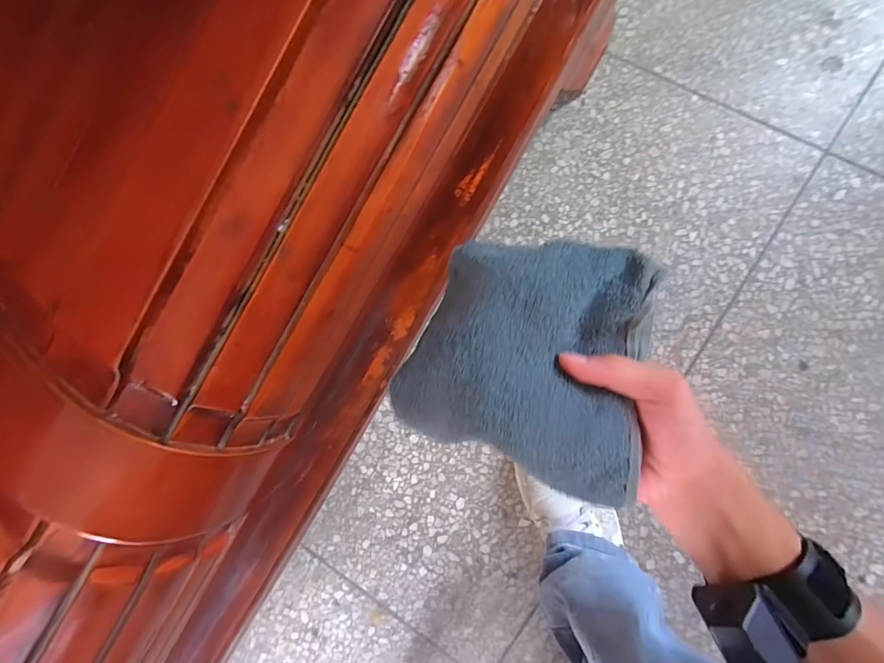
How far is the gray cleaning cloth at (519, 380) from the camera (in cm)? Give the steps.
Edge pixels: (390, 403), (632, 403)
Physical span ≈ 14.3 cm
Span in the image = 632 - 390 = 242 px
Focal length ≈ 380 px
Depth = focal length × physical span / span in the image = 380 × 14.3 / 242 = 22.5 cm
